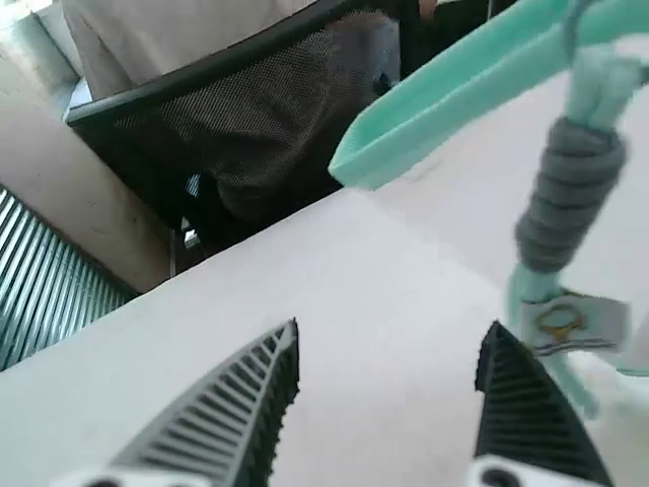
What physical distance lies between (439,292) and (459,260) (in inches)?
1.37

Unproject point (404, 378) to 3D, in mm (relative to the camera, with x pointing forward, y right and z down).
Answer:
(335, 59, 96)

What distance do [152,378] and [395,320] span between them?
25.7cm

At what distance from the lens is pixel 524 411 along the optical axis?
0.284ft

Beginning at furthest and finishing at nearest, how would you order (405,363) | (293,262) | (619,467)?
(293,262) → (405,363) → (619,467)

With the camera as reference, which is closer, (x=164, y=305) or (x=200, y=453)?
(x=200, y=453)

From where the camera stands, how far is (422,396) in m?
0.320

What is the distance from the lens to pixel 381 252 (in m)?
0.430

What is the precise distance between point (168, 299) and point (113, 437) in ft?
0.527

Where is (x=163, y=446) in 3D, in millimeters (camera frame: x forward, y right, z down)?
(82, -29, 36)

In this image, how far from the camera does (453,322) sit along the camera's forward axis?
34.7 centimetres

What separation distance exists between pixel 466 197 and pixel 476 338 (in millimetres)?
151

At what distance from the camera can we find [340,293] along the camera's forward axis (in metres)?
0.419

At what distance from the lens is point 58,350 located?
1.912 ft

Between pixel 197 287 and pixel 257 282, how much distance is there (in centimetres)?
8.9

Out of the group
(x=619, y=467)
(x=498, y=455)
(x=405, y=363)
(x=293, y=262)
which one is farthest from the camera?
(x=293, y=262)

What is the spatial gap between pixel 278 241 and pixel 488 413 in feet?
1.433

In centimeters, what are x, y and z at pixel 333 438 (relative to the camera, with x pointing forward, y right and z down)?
(32.9, 0.7, 13.7)

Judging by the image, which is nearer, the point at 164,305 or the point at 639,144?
the point at 639,144

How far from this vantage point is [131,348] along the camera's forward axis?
512mm

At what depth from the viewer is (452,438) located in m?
0.291

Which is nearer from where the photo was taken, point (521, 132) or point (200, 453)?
point (200, 453)

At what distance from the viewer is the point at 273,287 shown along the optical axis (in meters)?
0.469
